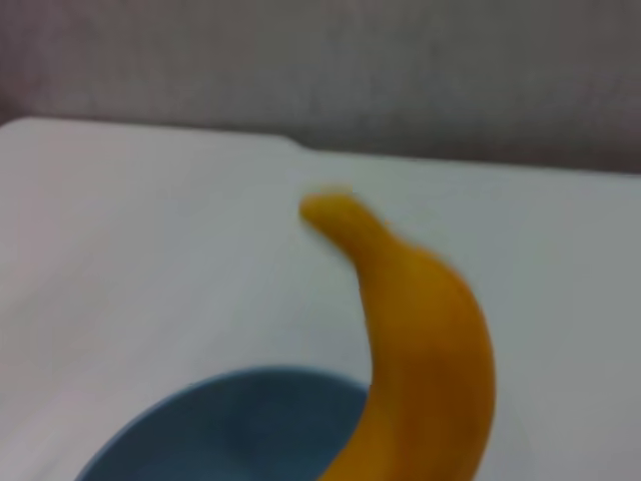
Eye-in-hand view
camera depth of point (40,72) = 73 centimeters
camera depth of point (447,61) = 52 centimeters
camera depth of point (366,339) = 38 centimeters
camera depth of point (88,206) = 59 centimeters
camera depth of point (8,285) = 49 centimeters
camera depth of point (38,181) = 65 centimeters
